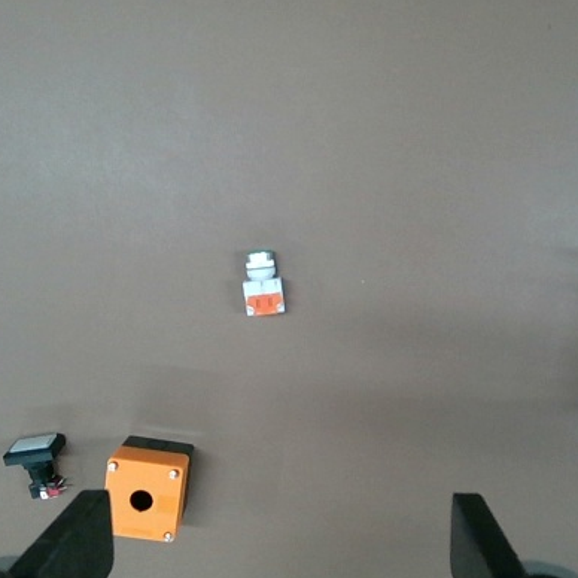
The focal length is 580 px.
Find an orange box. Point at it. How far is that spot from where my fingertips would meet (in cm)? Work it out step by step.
Where the fingertips would meet: at (281, 525), depth: about 16.4 cm
Orange box: at (149, 471), depth: about 54.8 cm
Forward = object depth - fingertip depth = 54.8 - 16.4 = 38.4 cm
Right of the fingertips: about -14.9 cm
Down from the fingertips: about 9.4 cm
Straight-line distance = sqrt(forward^2 + right^2 + down^2) = sqrt(38.4^2 + (-14.9)^2 + 9.4^2) = 42.2 cm
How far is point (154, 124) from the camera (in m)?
0.567
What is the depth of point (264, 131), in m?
0.572
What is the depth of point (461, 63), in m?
0.571
